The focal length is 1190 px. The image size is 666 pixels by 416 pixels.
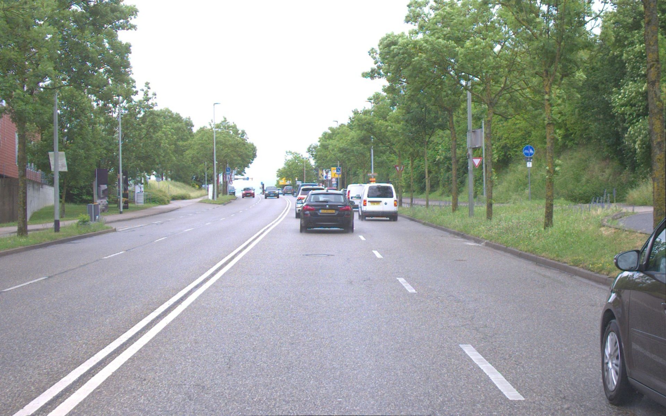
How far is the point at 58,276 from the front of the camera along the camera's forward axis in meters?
22.0

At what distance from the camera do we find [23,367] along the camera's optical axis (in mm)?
10360

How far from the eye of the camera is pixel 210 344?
1172cm

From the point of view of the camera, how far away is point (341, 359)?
1073 cm

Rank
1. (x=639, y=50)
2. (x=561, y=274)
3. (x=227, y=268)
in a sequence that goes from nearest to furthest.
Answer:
(x=561, y=274) < (x=227, y=268) < (x=639, y=50)

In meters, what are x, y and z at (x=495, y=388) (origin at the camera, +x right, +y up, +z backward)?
(1.29, -1.43, -9.29)

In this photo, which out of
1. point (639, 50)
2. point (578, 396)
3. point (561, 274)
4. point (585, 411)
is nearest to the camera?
point (585, 411)

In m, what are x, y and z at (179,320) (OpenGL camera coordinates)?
(-1.76, -1.35, -13.90)

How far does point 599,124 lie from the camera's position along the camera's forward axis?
65.9 meters

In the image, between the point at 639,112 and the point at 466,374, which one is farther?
the point at 639,112

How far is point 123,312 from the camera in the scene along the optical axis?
14905 mm

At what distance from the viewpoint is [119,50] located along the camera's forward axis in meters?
41.3

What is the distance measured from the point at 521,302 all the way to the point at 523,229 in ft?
50.7

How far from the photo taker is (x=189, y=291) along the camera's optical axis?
58.1ft

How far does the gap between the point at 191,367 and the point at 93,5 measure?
29.9m

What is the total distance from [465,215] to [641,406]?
3891 centimetres

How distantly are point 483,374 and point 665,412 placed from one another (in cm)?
266

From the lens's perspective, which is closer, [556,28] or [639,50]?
[556,28]

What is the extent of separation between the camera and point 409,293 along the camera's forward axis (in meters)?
17.3

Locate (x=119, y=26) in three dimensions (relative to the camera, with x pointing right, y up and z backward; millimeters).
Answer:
(-7078, 5899, -39874)

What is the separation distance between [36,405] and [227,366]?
229 centimetres

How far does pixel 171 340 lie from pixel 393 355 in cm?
238

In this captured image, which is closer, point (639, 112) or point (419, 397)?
point (419, 397)
